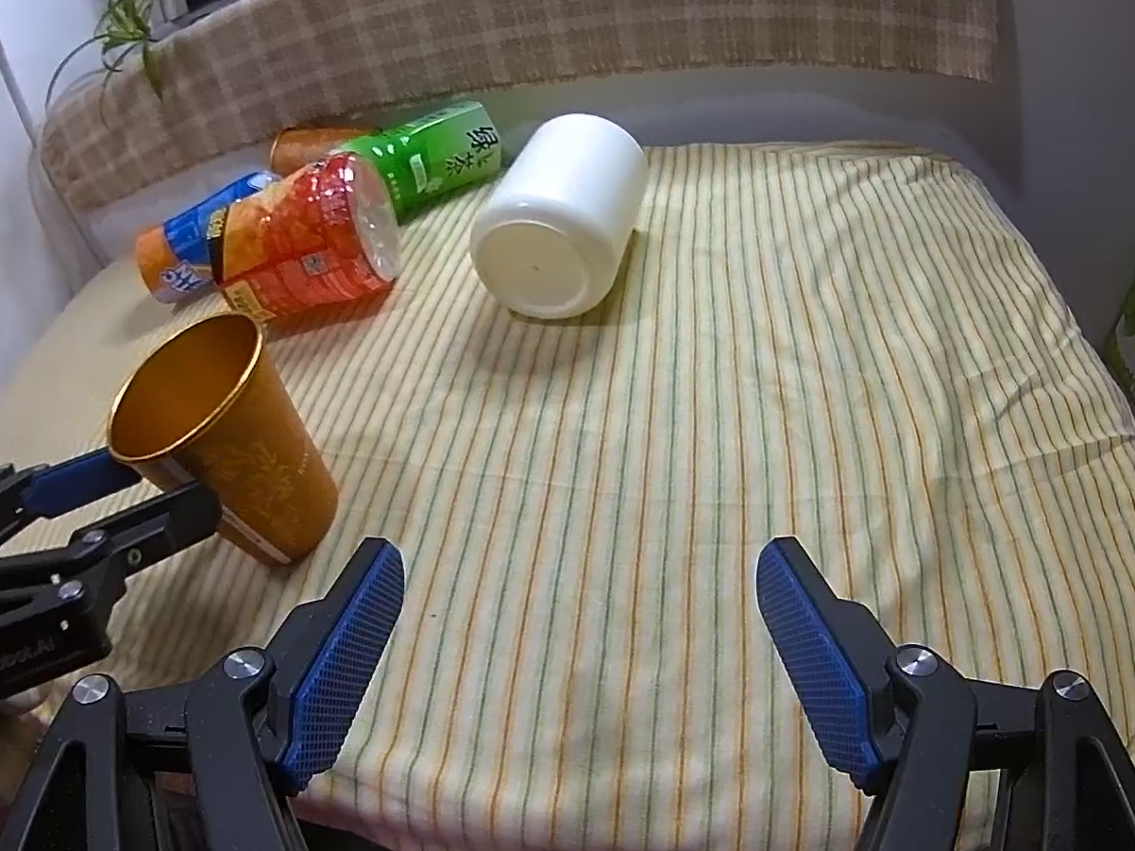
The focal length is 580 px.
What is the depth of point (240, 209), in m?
0.273
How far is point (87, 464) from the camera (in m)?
0.161
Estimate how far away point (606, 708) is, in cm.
15.7
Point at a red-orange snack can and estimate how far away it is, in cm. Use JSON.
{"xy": [316, 239], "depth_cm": 26.7}
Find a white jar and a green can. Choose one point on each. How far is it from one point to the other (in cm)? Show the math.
White jar: at (552, 230), depth ≈ 23.6 cm
Green can: at (448, 149), depth ≈ 36.2 cm
Gap in the image plane ≈ 12.4 cm
Depth gap = 36.2 − 23.6 = 12.6 cm
Total distance = √(gap in the image plane² + depth gap²) = √(12.4² + 12.6²) = 17.7 cm
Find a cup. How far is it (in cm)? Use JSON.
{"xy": [253, 439], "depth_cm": 16.6}
